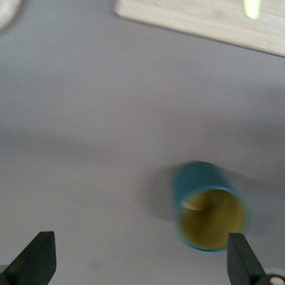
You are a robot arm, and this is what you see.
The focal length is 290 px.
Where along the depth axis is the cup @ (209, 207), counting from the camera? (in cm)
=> ~40.3 cm
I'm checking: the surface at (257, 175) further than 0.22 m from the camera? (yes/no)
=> yes
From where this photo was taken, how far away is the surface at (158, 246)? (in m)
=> ~0.442 m
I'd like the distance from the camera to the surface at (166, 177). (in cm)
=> ~41.5 cm
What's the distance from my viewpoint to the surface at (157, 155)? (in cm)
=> ~40.8 cm
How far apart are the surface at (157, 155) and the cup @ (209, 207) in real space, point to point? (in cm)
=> ~10.2 cm
